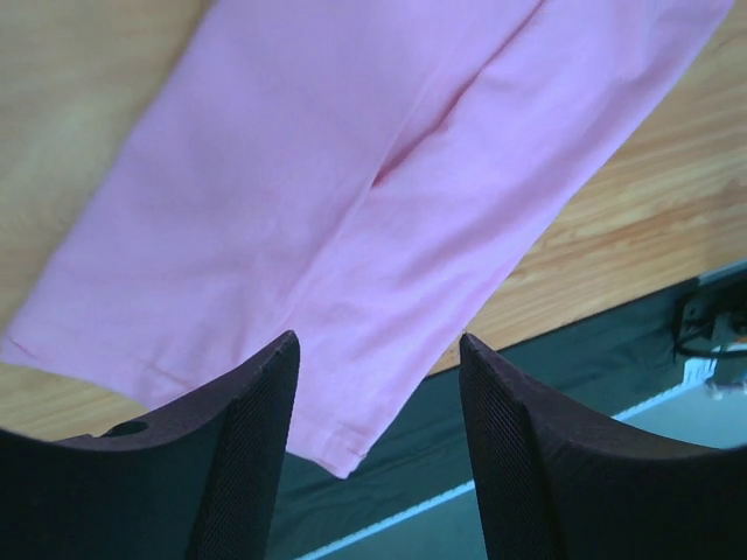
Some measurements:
Does the pink cloth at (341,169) lie left or right of the jaws?
A) left
B) right

A) left

If we only count the gripper's forward direction, how far is the pink cloth from the fingertips?
A) 0.080 m
B) 0.122 m

B) 0.122 m

